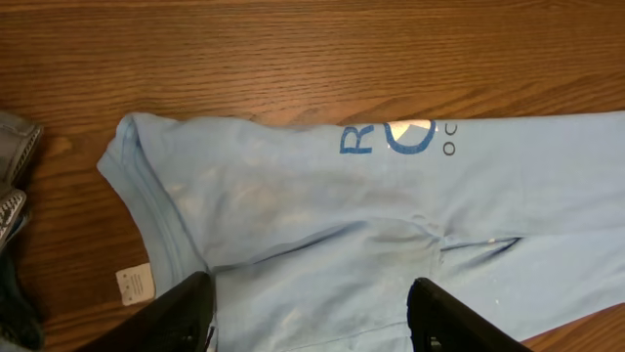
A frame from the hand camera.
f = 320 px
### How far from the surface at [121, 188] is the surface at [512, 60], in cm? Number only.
39.2

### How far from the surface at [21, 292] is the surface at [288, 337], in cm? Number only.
19.3

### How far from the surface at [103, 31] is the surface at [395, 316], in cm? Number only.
33.6

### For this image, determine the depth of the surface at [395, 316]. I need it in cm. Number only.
29.5

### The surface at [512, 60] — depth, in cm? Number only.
33.6

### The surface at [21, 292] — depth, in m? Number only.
0.213

